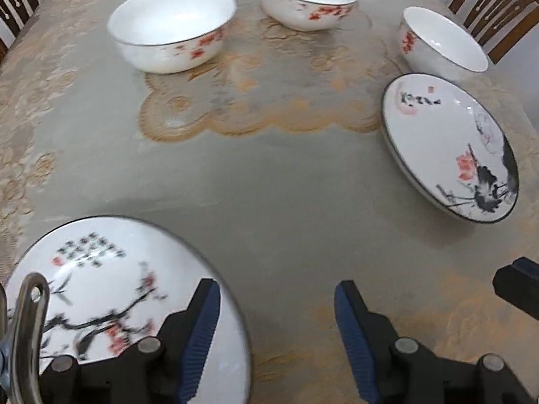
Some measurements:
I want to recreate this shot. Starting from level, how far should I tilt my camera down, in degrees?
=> 65
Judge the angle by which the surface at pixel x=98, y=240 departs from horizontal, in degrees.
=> 46
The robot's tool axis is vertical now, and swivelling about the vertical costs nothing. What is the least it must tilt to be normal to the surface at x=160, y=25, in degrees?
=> 41
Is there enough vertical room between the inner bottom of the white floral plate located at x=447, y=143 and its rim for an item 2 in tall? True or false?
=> false
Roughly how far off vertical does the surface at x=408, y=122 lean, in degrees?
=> 80
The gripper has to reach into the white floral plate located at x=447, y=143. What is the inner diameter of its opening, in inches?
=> 7
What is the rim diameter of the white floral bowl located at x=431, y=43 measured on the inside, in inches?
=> 5
